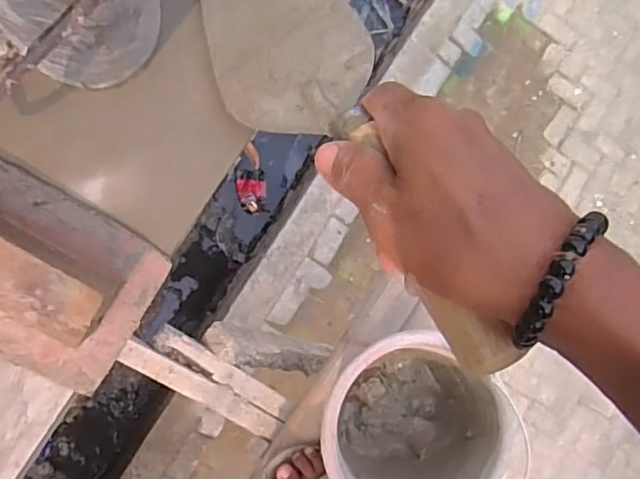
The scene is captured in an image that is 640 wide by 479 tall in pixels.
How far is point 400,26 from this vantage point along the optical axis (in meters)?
2.438

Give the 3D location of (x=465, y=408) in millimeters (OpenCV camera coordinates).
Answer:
(200, 233, 790)

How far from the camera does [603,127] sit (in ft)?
7.819

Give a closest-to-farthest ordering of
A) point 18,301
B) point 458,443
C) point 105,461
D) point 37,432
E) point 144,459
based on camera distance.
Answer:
point 18,301
point 37,432
point 458,443
point 144,459
point 105,461

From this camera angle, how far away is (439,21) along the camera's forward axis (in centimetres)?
219.7

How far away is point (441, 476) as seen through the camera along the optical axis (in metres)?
0.780

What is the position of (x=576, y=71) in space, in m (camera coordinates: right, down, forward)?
(1.061, -0.694, 2.354)

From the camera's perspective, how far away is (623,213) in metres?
2.414

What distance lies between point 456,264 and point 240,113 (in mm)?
157

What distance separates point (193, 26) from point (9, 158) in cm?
11.7

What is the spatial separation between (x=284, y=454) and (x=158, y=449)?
4.645 feet

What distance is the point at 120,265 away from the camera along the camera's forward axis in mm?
299

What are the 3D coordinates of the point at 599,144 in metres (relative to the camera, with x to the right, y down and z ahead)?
(1.168, -0.401, 2.394)

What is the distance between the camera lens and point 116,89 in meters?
0.296

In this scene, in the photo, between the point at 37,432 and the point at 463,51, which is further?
the point at 463,51

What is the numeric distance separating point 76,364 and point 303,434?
566mm

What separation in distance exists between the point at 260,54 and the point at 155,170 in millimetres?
85

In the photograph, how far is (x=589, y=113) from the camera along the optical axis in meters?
2.358

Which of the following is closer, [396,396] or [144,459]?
[396,396]

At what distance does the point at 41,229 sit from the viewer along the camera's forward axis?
11.45 inches

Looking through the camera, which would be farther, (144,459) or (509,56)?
(509,56)

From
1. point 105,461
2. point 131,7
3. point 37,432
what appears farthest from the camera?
point 105,461

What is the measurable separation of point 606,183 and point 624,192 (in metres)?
0.082
